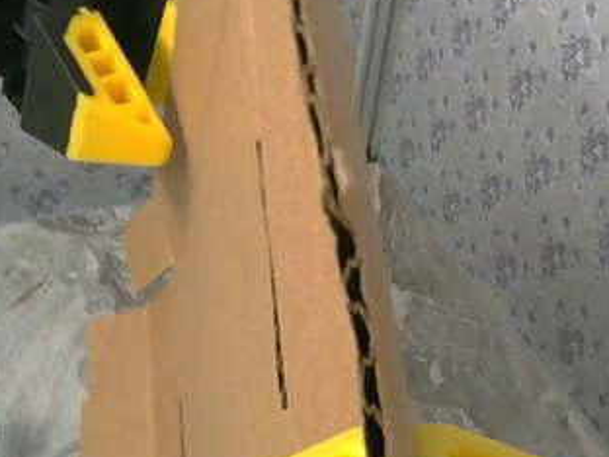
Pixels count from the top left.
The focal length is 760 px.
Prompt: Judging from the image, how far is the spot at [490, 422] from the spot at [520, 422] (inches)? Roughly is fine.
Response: 1 in

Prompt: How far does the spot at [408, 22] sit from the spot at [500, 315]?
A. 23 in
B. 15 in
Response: B

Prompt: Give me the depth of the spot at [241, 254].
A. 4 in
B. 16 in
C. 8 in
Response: C

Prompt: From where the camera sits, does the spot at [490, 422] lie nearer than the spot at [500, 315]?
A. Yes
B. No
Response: A

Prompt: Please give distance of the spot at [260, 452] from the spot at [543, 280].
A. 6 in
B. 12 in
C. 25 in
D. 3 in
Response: C

